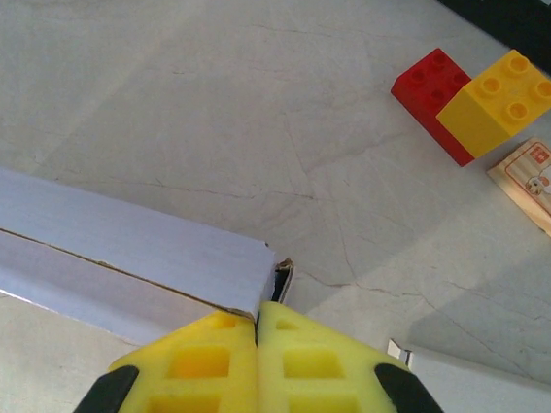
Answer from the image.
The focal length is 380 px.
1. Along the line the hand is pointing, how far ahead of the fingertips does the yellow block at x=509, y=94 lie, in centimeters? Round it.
11 cm along the approach axis.
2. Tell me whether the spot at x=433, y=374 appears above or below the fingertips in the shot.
In the shot, the spot at x=433, y=374 is below the fingertips.
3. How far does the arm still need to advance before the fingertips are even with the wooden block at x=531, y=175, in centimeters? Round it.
About 12 cm, forward only.
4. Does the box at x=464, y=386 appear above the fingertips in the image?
No.
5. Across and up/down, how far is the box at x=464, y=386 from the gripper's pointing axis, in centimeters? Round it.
Move 10 cm to the right and 10 cm down.
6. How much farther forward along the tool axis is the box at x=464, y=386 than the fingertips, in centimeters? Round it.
About 5 cm.
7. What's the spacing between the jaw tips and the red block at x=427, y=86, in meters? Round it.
Approximately 0.18 m.
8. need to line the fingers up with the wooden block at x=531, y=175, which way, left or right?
Should be right.
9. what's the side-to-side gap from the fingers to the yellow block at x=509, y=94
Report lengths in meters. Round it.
Roughly 0.12 m to the right.
